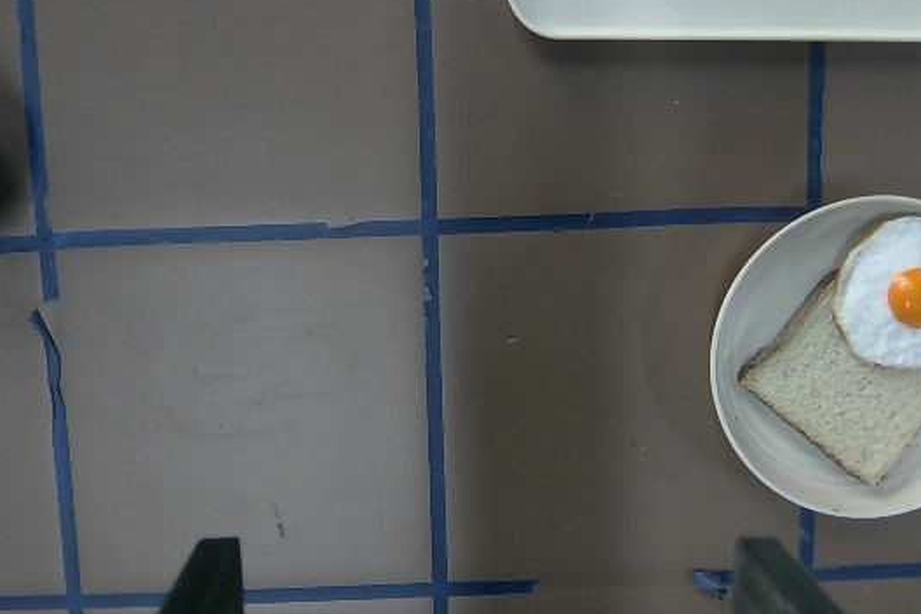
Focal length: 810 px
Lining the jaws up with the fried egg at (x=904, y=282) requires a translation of 27.6 centimeters to the right and 1.5 centimeters up.
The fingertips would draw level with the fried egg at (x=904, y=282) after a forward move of 32.1 centimeters.
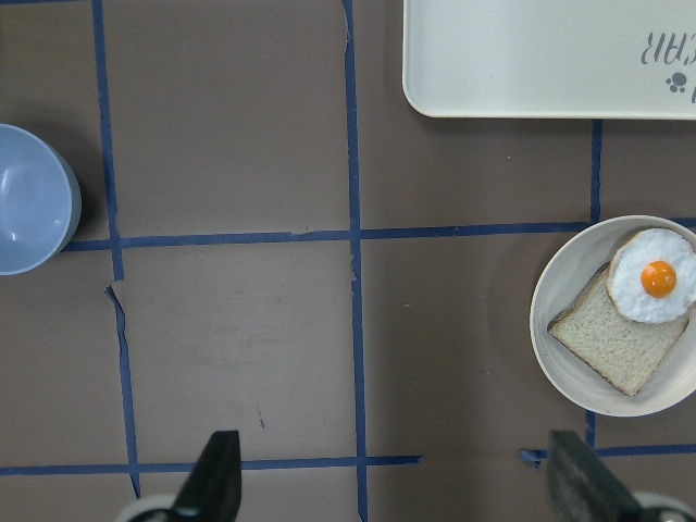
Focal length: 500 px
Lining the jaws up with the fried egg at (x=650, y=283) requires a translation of 27.3 centimeters to the right and 0.4 centimeters up.
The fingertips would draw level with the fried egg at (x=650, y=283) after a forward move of 31.9 centimeters.
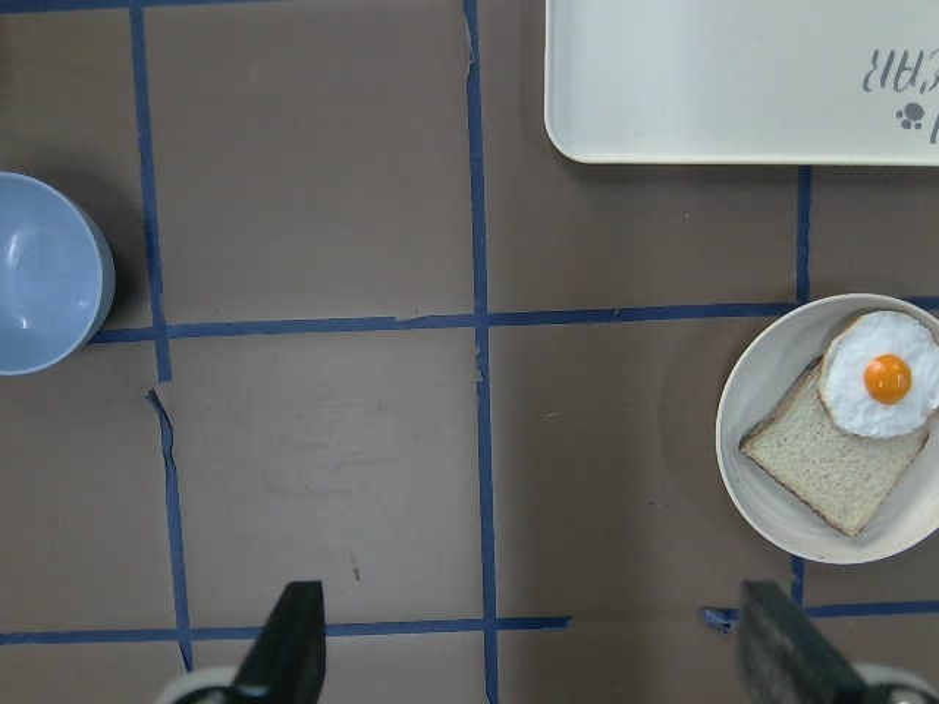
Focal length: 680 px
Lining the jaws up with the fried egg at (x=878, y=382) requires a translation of 27.5 centimeters to the right and 0.4 centimeters up.
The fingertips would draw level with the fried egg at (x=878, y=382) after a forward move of 32.3 centimeters.
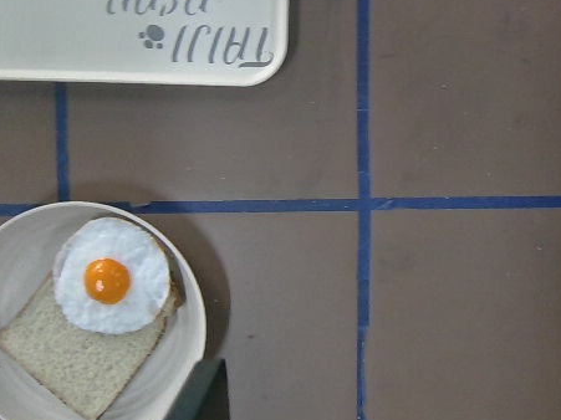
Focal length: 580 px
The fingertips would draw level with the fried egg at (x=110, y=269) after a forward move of 27.9 centimeters.
